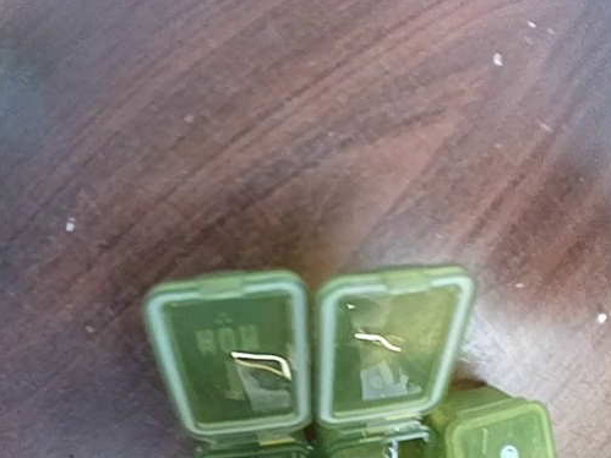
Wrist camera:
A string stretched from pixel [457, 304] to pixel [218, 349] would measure 1.7 inches.
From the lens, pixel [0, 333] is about 3.8 inches away.
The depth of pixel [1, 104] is 3.8 inches.
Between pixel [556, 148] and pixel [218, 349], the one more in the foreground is pixel [218, 349].
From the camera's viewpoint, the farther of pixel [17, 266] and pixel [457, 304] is pixel [17, 266].
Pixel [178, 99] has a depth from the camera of 4.0 inches.
